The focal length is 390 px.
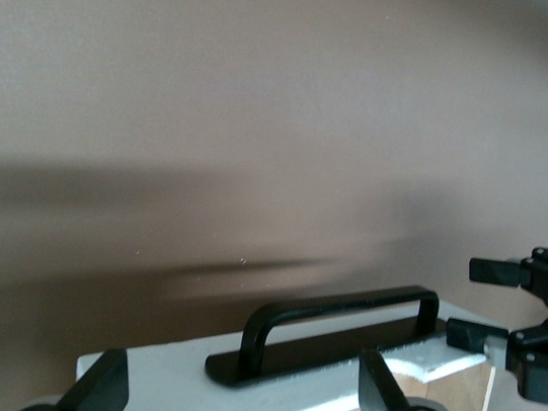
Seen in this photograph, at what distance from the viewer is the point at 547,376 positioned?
26.2 cm

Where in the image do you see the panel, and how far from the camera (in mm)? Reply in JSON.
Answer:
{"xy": [155, 379], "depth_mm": 205}

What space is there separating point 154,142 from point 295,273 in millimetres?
202

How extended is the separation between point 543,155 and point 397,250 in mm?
408

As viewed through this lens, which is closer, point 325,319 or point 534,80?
point 325,319

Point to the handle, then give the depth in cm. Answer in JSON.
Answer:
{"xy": [347, 303], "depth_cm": 26.8}

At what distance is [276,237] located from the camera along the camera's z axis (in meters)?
0.39

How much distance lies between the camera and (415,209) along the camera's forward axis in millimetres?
517

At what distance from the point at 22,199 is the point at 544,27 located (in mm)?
738

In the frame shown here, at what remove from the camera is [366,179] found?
449 mm

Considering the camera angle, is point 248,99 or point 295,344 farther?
point 248,99

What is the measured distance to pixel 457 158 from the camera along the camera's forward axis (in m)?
0.55

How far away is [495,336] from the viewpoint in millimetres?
297

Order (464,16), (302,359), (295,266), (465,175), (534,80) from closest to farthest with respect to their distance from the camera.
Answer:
(302,359)
(295,266)
(464,16)
(465,175)
(534,80)

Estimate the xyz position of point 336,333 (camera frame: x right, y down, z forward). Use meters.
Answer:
(0.044, 0.090, 0.276)

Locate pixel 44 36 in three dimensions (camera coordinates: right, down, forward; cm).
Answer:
(-14.5, -10.7, 24.5)

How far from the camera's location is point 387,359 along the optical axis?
0.27 m

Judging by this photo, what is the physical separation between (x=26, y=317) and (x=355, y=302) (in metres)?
0.23

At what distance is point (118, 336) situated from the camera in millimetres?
316
